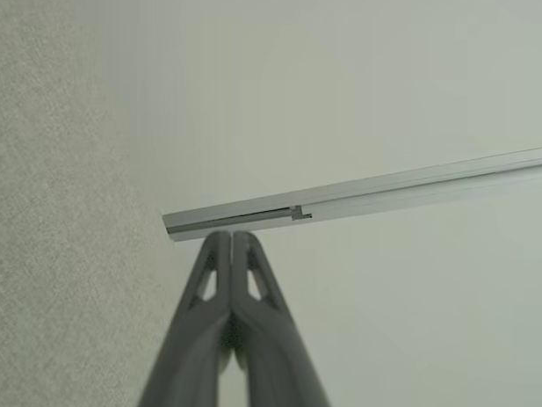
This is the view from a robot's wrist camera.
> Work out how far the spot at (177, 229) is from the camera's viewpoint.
77.8cm
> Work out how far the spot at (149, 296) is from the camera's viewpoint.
34.9cm
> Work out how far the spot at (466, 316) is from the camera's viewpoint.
82.2cm
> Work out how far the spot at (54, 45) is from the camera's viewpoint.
28.8cm
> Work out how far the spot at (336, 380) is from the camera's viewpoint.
90.4cm
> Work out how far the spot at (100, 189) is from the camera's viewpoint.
30.6cm
